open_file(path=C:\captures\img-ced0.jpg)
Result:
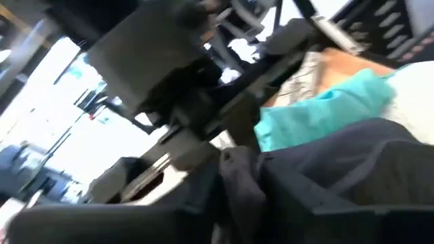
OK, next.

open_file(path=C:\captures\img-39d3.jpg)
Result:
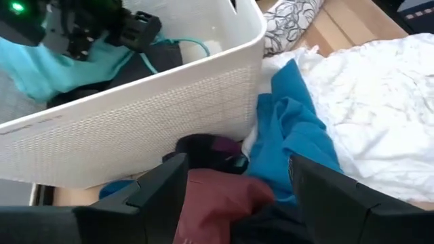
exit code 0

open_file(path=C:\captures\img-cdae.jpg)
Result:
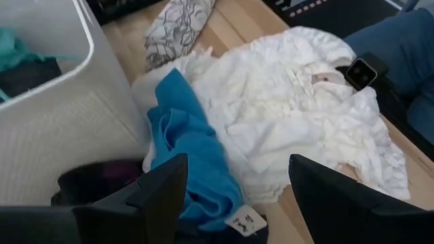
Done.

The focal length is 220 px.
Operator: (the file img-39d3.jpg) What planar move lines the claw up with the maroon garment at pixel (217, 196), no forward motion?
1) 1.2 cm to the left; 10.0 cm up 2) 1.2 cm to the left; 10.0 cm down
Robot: 2)
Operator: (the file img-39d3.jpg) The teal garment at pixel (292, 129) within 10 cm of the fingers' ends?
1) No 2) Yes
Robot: 1)
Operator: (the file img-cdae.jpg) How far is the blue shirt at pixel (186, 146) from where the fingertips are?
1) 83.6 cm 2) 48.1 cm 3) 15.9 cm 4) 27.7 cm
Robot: 3)
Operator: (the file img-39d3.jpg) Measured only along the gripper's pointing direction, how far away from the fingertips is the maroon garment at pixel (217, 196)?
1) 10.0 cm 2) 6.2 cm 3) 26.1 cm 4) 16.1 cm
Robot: 1)
